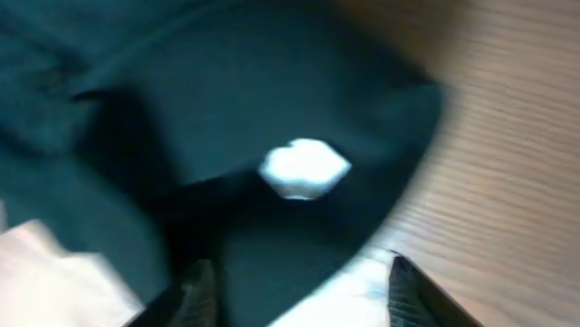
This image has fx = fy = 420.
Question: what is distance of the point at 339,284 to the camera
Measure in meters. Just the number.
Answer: 0.256

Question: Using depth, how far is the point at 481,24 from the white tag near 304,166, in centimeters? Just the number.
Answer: 11.0

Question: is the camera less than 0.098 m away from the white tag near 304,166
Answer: no

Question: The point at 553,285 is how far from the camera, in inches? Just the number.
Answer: 9.0

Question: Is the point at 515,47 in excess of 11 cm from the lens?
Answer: yes

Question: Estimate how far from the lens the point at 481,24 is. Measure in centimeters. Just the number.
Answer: 18.6

